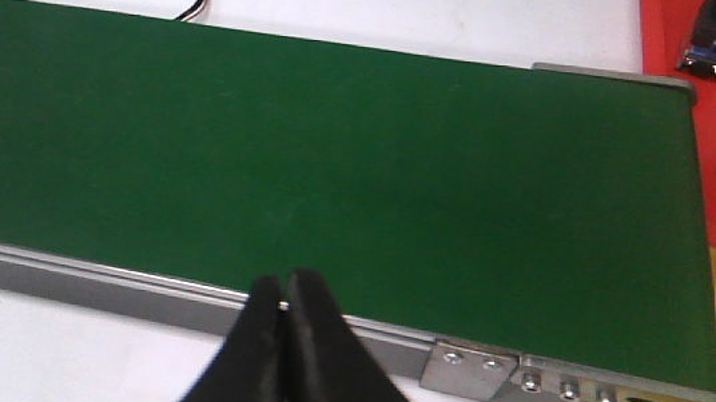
### How far in front of the end effector tip, along its axis, is the green conveyor belt? Tell me briefly.
Looks like 171 mm.

### How much left-right adjustment before the fingers are lined up with the green conveyor belt? Tell me briefly.
Should be 96 mm to the right.

